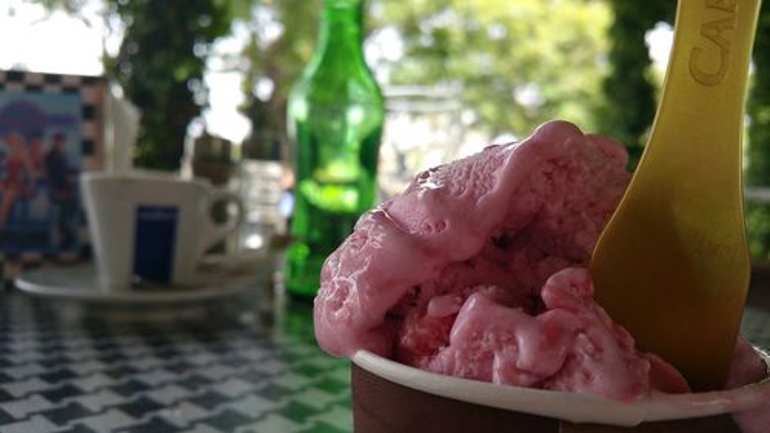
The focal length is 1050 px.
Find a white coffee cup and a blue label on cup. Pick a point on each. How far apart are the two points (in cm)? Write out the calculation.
White coffee cup: at (151, 225), depth: about 56.8 cm
Blue label on cup: at (154, 242), depth: about 56.9 cm
Difference in the image plane: about 0.9 cm
Depth difference = 56.9 - 56.8 = 0.1 cm
Total distance = sqrt(difference in the image plane^2 + depth difference^2) = sqrt(0.9^2 + 0.1^2) = 0.9 cm
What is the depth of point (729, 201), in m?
0.323
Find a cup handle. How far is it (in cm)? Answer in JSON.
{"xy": [225, 225], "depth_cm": 66.7}
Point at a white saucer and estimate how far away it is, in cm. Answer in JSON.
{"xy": [136, 295], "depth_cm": 53.5}
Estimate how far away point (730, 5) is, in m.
0.315
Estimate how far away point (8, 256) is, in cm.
60.9
